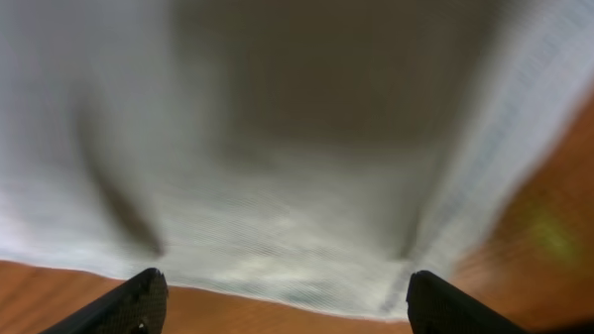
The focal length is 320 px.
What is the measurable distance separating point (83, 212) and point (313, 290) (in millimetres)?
82

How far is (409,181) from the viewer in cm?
9.2

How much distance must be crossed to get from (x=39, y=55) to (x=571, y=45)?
116 mm

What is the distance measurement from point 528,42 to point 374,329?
117mm

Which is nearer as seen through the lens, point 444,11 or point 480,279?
point 444,11

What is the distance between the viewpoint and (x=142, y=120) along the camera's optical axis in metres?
0.078

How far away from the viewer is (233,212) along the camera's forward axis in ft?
0.315

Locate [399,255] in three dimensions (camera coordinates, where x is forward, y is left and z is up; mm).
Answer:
(109, -34, -30)

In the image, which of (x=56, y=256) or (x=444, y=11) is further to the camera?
(x=56, y=256)

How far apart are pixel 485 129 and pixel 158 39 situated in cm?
8.1

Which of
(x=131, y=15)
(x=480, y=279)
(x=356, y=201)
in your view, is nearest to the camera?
(x=131, y=15)

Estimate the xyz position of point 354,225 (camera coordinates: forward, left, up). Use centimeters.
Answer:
(10.1, -1.8, -1.8)

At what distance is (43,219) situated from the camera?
9.5cm

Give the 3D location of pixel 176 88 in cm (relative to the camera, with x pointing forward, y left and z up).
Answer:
(7.4, 2.8, 1.8)

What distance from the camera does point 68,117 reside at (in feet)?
0.251

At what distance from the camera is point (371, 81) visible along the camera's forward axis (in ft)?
0.246

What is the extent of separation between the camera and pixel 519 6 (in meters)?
0.067

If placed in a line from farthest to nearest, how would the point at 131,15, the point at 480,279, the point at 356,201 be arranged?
the point at 480,279, the point at 356,201, the point at 131,15

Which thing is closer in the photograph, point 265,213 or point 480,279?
point 265,213

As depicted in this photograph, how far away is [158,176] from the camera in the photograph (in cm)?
8.8

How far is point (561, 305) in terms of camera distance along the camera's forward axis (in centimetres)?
12.9

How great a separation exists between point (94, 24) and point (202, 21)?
0.023 metres

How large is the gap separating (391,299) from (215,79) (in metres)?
0.103
